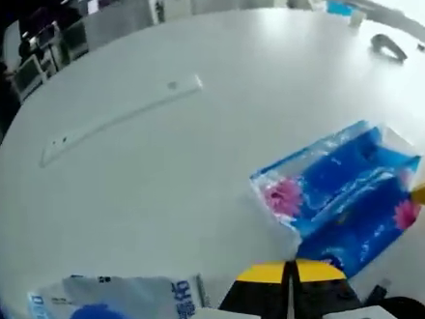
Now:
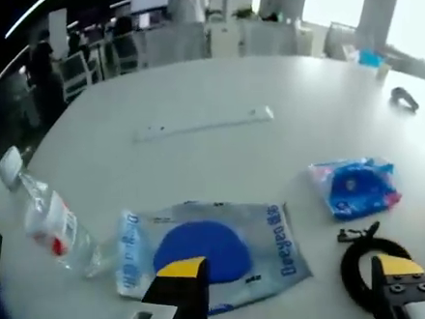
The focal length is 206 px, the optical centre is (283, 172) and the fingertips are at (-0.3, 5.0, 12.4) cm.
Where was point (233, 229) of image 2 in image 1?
[129, 318]
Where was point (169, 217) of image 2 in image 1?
[64, 298]
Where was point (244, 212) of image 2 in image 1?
[140, 289]
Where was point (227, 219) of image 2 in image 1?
[122, 301]
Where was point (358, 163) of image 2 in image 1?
[325, 145]
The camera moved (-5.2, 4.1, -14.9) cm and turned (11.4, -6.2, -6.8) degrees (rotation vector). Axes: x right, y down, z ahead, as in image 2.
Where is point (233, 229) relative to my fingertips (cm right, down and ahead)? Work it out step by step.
In image 1: (129, 318)
Lens distortion: too large to triangulate
Depth by eye ≈ 22.4 cm
Right of the camera ≈ -5.8 cm
Down from the camera ≈ 6.5 cm
From the fingertips = (right, down, depth) - fingertips = (-5.8, 6.5, 22.4) - (-0.3, 5.0, 12.4) = (-5.5, 1.5, 10.0) cm
Is that point where the fingertips would close? no
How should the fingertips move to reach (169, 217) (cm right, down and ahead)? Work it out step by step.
In image 1: (64, 298)
Lens distortion: too large to triangulate
Depth by eye ≈ 21.6 cm
Right of the camera ≈ -13.8 cm
Down from the camera ≈ 5.5 cm
From the fingertips = (right, down, depth) - fingertips = (-13.8, 5.5, 21.6) - (-0.3, 5.0, 12.4) = (-13.5, 0.5, 9.2) cm
Is that point where the fingertips would close? no
